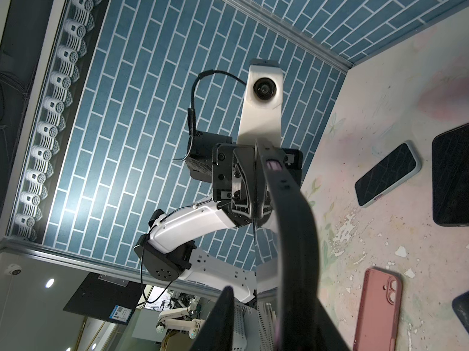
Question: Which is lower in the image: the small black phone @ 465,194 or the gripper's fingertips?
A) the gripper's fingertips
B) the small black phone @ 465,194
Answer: A)

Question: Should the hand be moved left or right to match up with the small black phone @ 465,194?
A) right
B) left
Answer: A)

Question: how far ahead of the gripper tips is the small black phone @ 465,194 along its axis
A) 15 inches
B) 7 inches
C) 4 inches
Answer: B)

